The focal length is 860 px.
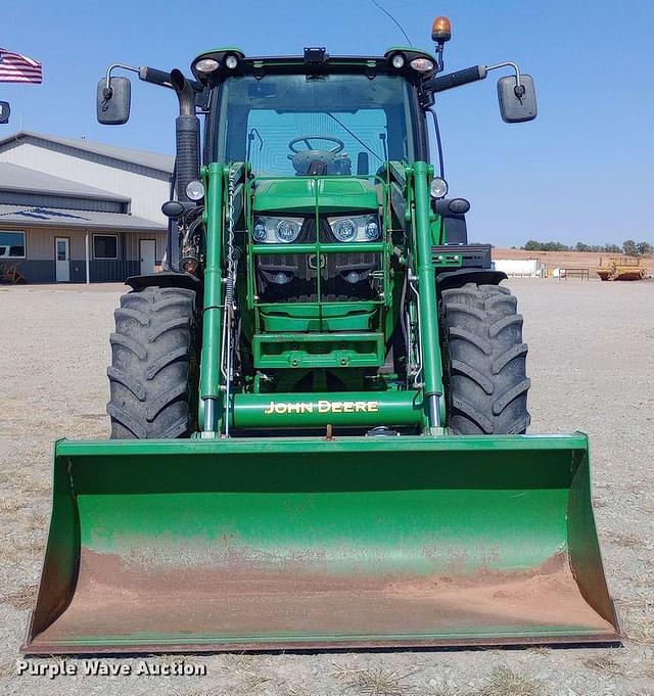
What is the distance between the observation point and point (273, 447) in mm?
3777

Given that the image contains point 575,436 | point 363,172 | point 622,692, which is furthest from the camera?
point 363,172

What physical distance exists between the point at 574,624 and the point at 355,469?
114 cm

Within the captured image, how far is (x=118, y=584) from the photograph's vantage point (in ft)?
12.4

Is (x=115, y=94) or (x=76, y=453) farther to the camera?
(x=115, y=94)

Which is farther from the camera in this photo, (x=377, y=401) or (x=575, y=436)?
(x=377, y=401)

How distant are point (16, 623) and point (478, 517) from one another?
212 cm

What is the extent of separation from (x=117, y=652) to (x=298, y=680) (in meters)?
0.70

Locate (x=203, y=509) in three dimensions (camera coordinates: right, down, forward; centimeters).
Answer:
(-56, 74, 394)

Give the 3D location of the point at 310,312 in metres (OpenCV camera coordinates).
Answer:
(-0.10, -0.21, 5.14)

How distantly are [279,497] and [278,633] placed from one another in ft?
2.38

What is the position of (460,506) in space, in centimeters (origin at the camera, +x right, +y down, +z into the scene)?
(61, 73, 398)

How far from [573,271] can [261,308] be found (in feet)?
195

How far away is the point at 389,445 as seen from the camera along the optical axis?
12.3 feet

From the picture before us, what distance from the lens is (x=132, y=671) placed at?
3.43 m

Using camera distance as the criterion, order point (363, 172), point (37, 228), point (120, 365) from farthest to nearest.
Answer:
point (37, 228), point (363, 172), point (120, 365)

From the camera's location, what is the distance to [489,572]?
3.87m

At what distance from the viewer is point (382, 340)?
510 cm

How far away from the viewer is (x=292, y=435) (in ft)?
18.6

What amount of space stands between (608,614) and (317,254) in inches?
101

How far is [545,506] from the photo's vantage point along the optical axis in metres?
3.97

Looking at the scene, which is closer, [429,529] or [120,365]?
[429,529]

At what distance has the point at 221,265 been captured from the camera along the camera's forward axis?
500 cm
